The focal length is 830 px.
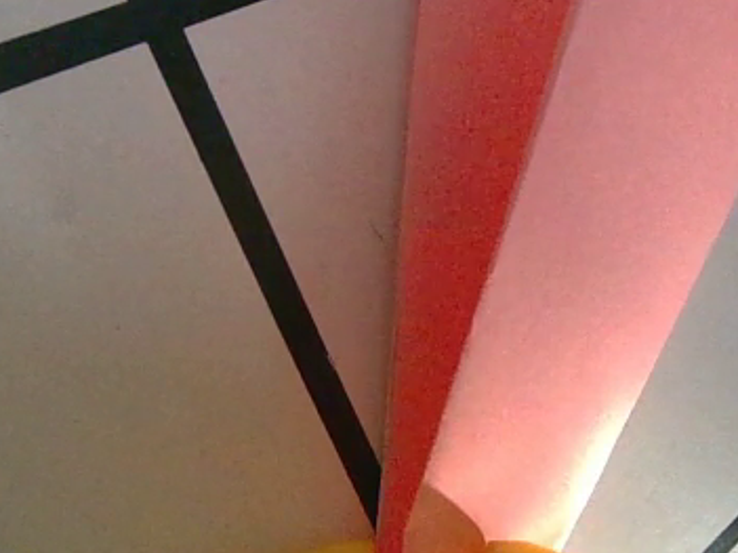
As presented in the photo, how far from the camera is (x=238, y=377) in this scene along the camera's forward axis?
0.286 ft

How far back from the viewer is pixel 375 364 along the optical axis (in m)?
0.095

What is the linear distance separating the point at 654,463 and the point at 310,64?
75 millimetres

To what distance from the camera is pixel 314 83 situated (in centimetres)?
9.0

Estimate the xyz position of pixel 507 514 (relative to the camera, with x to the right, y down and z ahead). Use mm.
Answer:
(17, 29, 102)

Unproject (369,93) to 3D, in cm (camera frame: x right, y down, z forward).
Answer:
(0.0, -2.1, 9.4)

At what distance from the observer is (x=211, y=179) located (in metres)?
0.085

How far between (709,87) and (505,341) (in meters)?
0.050

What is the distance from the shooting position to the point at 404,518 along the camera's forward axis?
3.63 inches

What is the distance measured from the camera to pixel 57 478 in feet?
0.258

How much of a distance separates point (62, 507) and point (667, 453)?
84 mm

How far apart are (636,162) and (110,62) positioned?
0.067 m

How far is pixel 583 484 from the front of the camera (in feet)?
0.364

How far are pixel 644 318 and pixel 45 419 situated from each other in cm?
7.8

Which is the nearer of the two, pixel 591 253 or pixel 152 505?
pixel 152 505

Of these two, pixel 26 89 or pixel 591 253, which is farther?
pixel 591 253

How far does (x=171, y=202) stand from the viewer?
0.273 feet

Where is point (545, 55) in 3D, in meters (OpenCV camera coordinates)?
(0.021, -0.027, 0.099)

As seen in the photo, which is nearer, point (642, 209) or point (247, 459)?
point (247, 459)

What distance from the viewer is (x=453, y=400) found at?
0.313 feet

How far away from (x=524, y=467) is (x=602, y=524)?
0.021 meters
